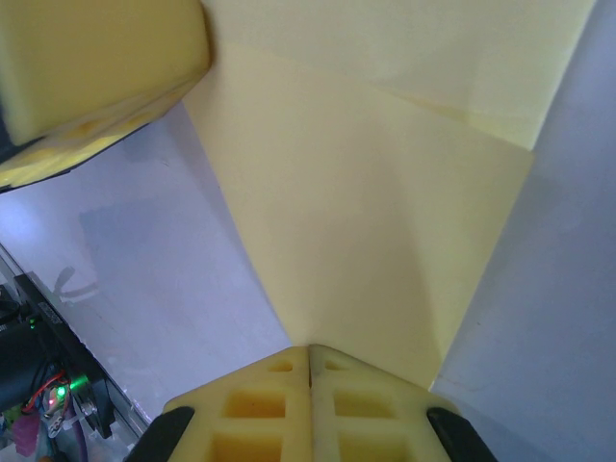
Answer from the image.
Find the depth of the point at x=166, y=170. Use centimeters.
12 cm

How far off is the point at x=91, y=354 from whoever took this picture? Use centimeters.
28 cm

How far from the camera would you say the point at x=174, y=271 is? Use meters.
0.13 m

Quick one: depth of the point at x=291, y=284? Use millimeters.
92 mm

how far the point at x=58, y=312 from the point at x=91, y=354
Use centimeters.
7 cm

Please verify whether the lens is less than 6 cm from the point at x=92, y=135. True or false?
False

